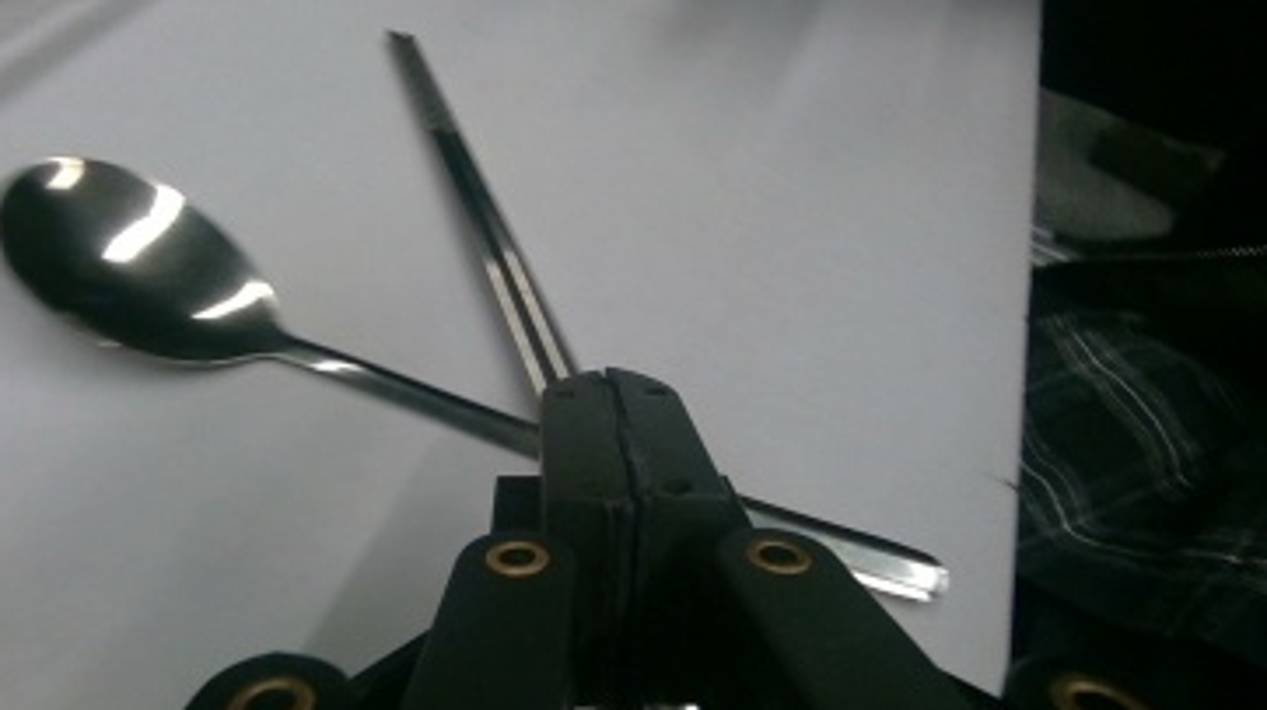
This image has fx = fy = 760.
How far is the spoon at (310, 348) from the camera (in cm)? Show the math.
True size ≈ 10.2 cm
Endpoints: (6, 196), (522, 454)
Size in the image = √((522 - 6)² + (454 - 196)²) = 577 px
Depth = focal length · true size / size in the image = 760 · 10.2 / 577 = 13.4 cm
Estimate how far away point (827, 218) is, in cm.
19.5
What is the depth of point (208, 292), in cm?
14.3
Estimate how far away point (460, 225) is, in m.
0.174
